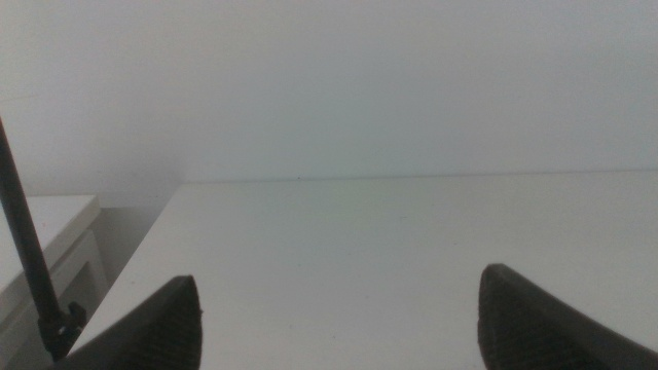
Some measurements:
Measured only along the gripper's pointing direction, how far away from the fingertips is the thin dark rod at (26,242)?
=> 28.8 centimetres
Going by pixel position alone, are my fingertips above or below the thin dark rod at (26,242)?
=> below
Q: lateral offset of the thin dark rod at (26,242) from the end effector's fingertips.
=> 28.5 centimetres left
